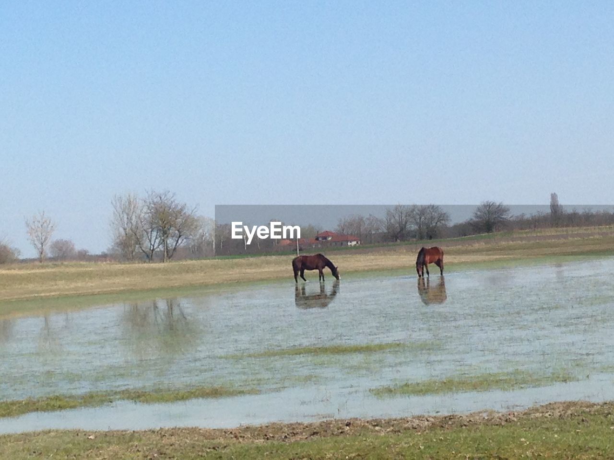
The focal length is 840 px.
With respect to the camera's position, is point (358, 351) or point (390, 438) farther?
point (358, 351)

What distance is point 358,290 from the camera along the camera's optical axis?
119ft

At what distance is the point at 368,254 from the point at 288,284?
25.8 metres

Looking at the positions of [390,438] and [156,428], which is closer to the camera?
[390,438]

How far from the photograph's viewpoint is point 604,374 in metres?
13.2

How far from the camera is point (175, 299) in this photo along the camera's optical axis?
125ft

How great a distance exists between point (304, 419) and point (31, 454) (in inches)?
140

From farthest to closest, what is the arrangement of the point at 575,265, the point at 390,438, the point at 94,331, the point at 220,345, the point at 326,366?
1. the point at 575,265
2. the point at 94,331
3. the point at 220,345
4. the point at 326,366
5. the point at 390,438

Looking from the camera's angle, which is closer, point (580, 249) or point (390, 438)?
point (390, 438)

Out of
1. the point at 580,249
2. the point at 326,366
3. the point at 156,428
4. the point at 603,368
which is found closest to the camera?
the point at 156,428

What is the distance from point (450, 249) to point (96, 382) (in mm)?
59540

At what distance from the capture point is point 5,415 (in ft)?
43.8

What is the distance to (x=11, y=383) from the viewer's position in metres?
16.7

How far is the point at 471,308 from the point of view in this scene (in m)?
24.9

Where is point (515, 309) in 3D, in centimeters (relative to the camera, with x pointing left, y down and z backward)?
(-591, 225, -2386)

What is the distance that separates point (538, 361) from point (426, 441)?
21.5 feet

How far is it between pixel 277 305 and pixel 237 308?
4.85ft

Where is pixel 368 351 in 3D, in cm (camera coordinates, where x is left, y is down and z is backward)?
(-130, 256, -1772)

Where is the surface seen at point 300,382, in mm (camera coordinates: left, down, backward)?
(112, 2636, -14539)

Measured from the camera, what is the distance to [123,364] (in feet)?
60.2

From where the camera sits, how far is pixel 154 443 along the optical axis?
32.9ft

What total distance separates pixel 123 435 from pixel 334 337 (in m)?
10.3

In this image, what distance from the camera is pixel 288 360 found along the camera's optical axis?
56.9ft
